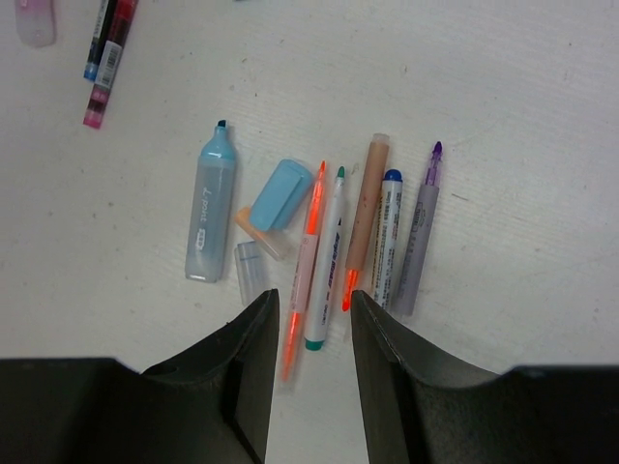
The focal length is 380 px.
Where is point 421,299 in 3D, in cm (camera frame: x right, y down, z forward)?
(6.2, 3.6, 22.5)

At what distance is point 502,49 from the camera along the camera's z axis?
0.215m

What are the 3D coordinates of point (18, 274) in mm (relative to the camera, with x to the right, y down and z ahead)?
(-221, 27, 278)

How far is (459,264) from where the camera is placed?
221mm

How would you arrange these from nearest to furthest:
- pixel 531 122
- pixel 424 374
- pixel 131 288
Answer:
pixel 424 374 < pixel 531 122 < pixel 131 288

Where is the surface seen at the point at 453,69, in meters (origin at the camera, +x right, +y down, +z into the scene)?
(0.079, -0.098, 0.220)

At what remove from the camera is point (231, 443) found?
3.14 inches

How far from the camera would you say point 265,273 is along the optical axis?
24.1 centimetres

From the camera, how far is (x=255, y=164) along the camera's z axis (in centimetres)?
24.2

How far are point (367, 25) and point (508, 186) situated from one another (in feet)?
0.417

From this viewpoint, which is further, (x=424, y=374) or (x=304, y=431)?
(x=304, y=431)

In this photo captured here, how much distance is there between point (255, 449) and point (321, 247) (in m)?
0.142

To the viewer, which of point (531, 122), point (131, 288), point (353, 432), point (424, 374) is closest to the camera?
point (424, 374)

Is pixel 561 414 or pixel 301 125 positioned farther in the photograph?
pixel 301 125

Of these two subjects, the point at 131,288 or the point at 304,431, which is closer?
the point at 304,431

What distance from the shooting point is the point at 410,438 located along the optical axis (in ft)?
0.227

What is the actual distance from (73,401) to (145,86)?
0.268 metres

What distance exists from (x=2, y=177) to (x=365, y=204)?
0.270 m

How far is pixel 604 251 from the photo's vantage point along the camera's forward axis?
0.678 ft

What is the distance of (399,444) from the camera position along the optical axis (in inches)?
2.97

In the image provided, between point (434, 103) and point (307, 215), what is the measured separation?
0.327 feet

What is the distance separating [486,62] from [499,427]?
227 mm

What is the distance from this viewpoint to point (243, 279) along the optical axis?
242 mm
